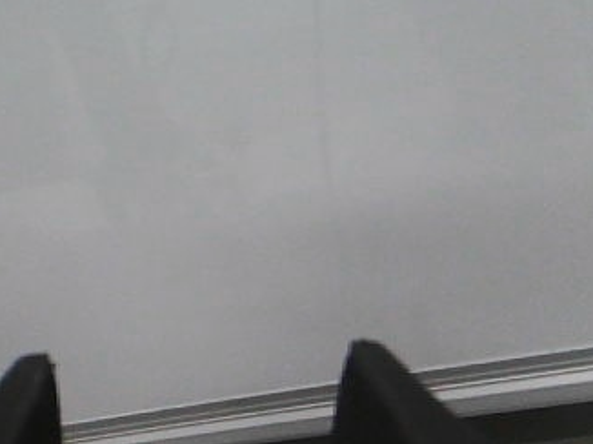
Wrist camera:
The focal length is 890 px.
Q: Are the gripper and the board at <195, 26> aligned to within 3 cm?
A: yes
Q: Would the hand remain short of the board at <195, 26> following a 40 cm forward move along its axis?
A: no
